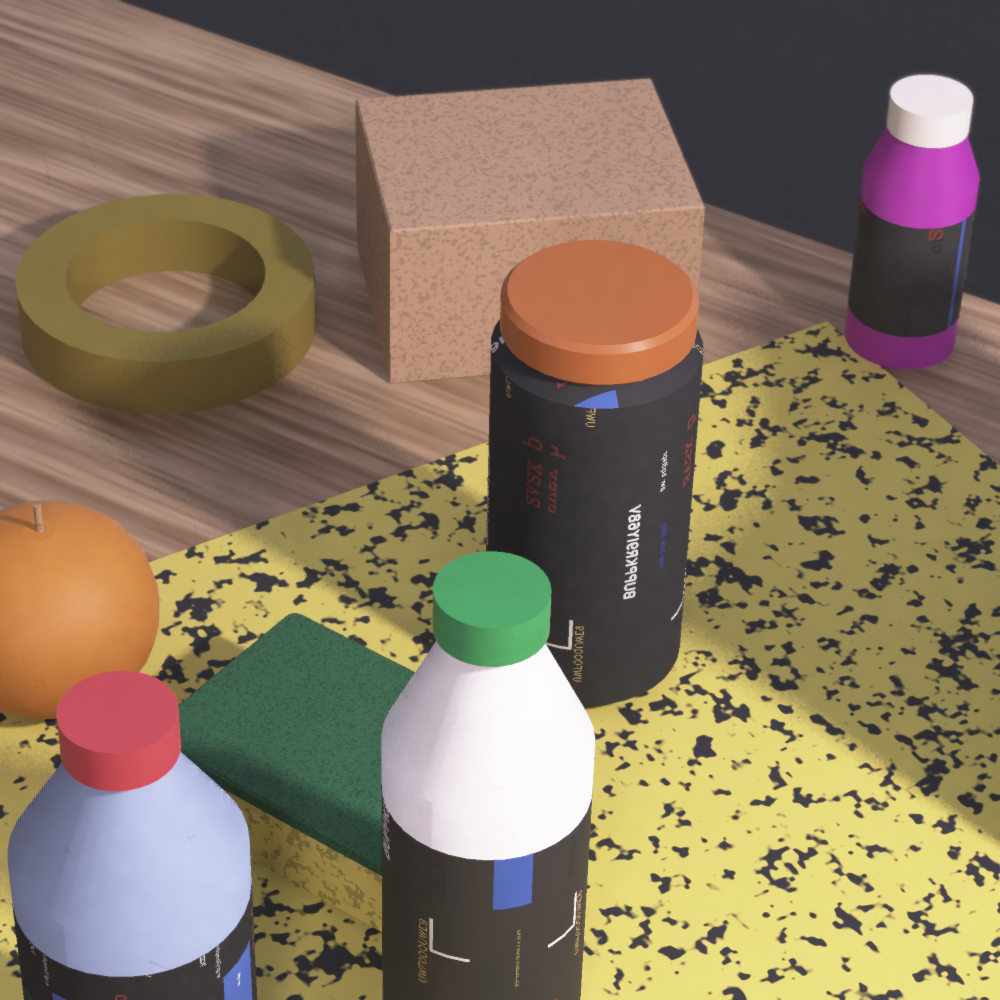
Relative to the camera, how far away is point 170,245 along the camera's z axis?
44.56 inches

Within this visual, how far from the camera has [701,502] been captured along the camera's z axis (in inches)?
40.52

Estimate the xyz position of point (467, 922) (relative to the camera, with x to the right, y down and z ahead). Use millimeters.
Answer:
(-9, 112, 763)

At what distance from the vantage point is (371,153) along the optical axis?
1081mm

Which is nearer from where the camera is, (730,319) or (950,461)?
(950,461)

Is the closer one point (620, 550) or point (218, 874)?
point (218, 874)

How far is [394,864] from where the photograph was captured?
769mm

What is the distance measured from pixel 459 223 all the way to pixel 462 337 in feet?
0.164

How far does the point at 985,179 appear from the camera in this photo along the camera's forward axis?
2.333m

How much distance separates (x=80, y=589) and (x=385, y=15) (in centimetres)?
169.1

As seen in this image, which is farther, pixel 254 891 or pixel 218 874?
pixel 254 891

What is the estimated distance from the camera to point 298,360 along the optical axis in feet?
3.578

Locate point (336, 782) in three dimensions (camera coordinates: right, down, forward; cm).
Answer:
(-4.9, 8.6, 86.9)

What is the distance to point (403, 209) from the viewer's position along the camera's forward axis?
3.449ft

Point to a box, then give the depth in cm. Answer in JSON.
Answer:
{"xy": [504, 204], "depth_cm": 105.5}

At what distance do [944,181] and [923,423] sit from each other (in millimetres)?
90

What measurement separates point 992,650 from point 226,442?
28.8cm

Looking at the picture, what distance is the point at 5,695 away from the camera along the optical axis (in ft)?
2.964
